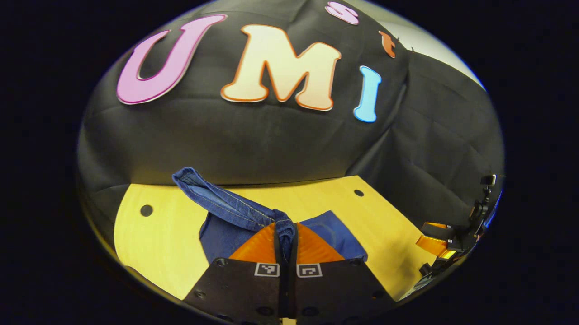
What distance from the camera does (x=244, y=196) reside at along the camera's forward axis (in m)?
0.46

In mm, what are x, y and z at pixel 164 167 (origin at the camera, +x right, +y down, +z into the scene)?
(-388, 9, 330)

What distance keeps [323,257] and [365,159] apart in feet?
2.65

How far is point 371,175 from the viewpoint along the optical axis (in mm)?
883

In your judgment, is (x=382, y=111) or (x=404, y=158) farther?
(x=404, y=158)

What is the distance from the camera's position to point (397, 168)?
73.9 centimetres

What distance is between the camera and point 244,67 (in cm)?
25.8

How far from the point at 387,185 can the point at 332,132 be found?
0.67 m

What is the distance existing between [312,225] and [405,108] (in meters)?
0.88

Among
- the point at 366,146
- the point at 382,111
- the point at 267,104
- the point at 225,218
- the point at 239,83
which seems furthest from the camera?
the point at 366,146

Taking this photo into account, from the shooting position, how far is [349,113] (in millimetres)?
475

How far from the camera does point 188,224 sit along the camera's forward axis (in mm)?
298

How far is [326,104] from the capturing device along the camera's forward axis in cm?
41.4

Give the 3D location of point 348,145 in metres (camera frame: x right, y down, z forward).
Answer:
(0.266, -0.097, 0.594)

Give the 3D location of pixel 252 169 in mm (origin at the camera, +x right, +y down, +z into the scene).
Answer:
(-119, 18, 460)

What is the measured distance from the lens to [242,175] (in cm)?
45.9

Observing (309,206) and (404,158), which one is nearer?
(309,206)

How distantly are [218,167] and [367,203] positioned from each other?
61.8cm

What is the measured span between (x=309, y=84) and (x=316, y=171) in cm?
38.5

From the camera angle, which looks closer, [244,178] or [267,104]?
[267,104]

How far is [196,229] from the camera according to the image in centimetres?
29.3

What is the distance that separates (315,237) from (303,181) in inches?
19.87

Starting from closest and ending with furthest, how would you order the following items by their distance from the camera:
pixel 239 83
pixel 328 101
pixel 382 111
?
1. pixel 239 83
2. pixel 328 101
3. pixel 382 111
